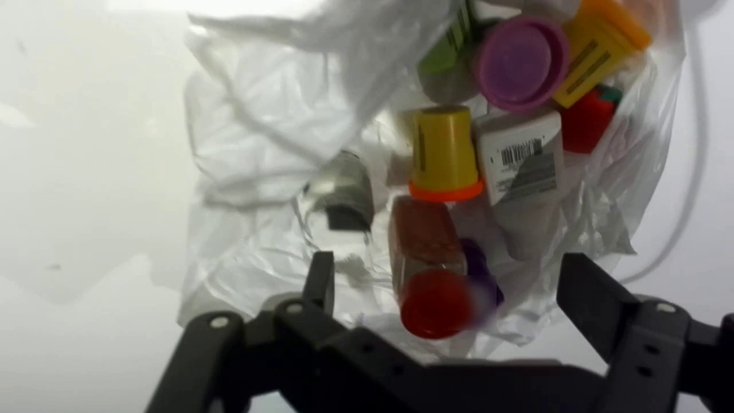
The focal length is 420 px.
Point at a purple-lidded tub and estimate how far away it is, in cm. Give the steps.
Position in the image: (520, 62)
Endpoints: (474, 63), (567, 63)
Span in the image = 567 - 474 = 93 px
Actual span: about 5.1 cm
Distance = focal length * actual span / span in the image = 420 * 5.1 / 93 = 23.0 cm
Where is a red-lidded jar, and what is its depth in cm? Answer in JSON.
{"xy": [433, 307], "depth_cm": 24.3}
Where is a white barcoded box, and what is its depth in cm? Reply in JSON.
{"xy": [519, 158], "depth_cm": 28.1}
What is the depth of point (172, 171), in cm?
31.3
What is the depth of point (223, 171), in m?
0.232
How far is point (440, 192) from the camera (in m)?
0.275
